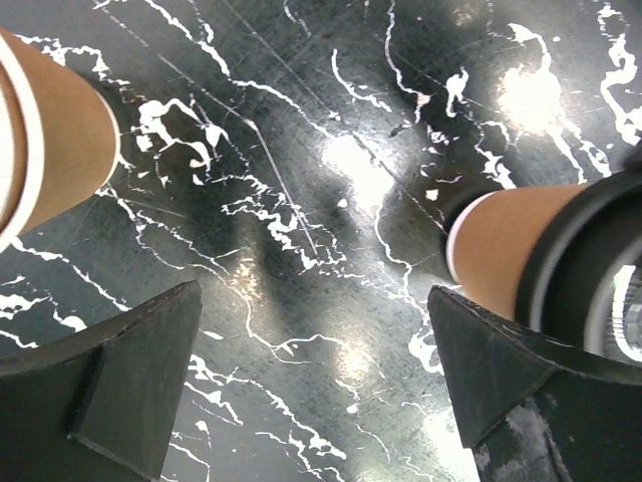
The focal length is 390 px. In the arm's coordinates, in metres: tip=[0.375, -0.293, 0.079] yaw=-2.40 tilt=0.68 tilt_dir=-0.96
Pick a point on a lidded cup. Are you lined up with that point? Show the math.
Lidded cup: pixel (502, 252)
Spot straight below the gripper: (306, 257)
Gap right in the picture ≈ 0.072 m
Gap up in the picture ≈ 0.015 m
Picture right, in the arm's axes = (cos(yaw), sin(yaw)) = (cos(-2.40), sin(-2.40)) = (-0.737, -0.675)
Picture up, in the arm's axes = (-sin(yaw), cos(yaw)) = (0.675, -0.737)
Move = gap right * picture right + gap up * picture up = 0.072 * (-0.737, -0.675) + 0.015 * (0.675, -0.737) = (-0.043, -0.060) m
New position = tip + move = (0.375, -0.293) + (-0.043, -0.060) = (0.332, -0.353) m
Length of the move = sqrt((-0.043)^2 + (-0.060)^2) = 0.074 m
Lined up (within 0.02 m)? 0.074 >= 0.02, so no
